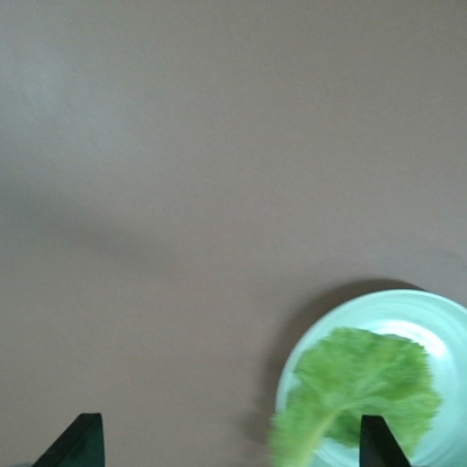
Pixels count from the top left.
[request] At which pixel can you see the lettuce, and how far away, in millimetres?
[reply] (361,388), 372 mm
